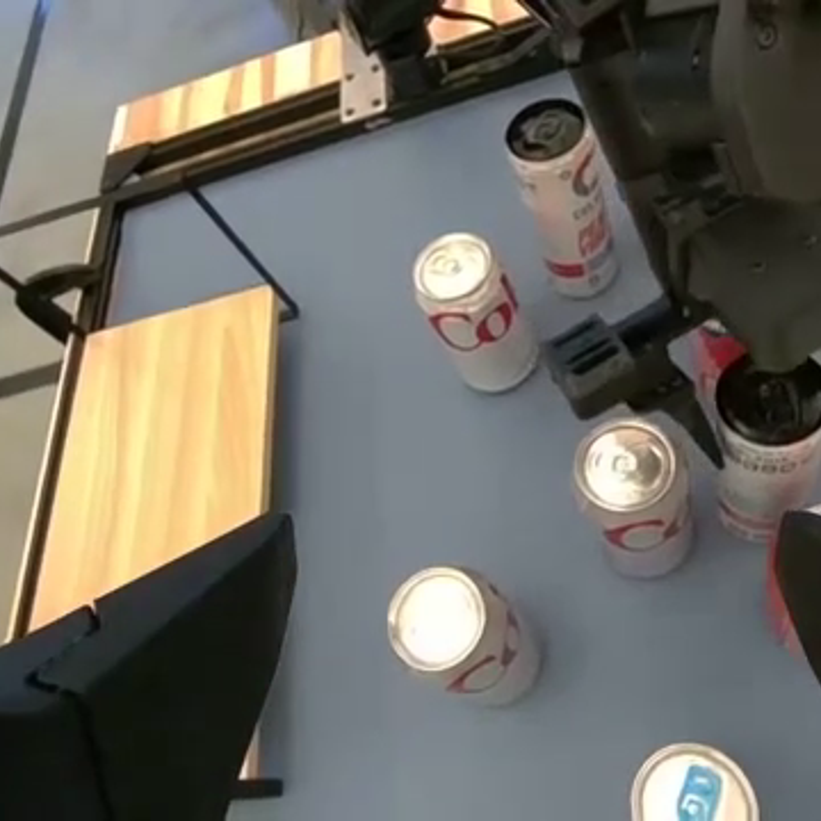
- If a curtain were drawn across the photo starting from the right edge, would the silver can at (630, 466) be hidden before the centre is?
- Yes.
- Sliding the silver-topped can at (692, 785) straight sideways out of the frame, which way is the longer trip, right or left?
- Left.
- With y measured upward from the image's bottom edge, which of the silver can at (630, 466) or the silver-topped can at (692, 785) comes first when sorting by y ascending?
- The silver-topped can.
